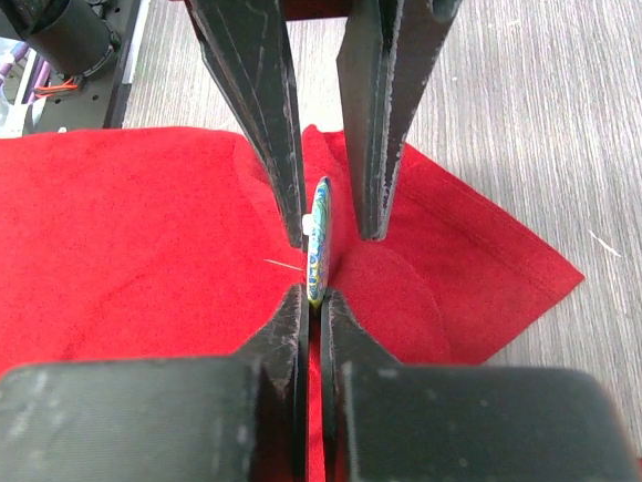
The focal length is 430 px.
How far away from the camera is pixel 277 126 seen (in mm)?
116

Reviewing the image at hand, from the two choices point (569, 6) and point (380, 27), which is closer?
point (380, 27)

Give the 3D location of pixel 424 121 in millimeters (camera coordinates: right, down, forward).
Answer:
(78, -90, 326)

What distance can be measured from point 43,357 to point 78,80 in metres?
0.248

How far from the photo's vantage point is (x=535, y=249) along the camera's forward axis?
0.277 meters

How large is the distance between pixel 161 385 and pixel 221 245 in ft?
0.985

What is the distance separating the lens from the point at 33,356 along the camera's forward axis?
1.081 ft

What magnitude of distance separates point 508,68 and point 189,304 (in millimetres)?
297

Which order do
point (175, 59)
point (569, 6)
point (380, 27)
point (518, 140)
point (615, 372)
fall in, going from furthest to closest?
point (175, 59) → point (569, 6) → point (518, 140) → point (615, 372) → point (380, 27)

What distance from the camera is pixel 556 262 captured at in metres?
0.272

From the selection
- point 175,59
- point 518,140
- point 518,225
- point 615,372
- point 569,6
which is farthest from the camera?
point 175,59

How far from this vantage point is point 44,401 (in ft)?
0.108

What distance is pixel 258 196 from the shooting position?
12.06 inches

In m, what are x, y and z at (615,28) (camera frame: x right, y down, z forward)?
(0.219, -0.158, 0.317)

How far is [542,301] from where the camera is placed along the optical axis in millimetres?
266

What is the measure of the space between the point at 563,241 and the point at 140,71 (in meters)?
0.386

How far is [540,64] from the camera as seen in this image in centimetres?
32.1

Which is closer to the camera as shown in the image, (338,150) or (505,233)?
(505,233)

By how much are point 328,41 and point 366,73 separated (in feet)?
0.928

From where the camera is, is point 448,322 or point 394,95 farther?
point 448,322

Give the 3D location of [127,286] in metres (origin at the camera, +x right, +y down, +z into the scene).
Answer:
(-0.148, 0.035, 0.333)

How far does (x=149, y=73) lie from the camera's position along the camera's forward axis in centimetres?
40.4

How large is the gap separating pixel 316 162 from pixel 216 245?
0.099 metres
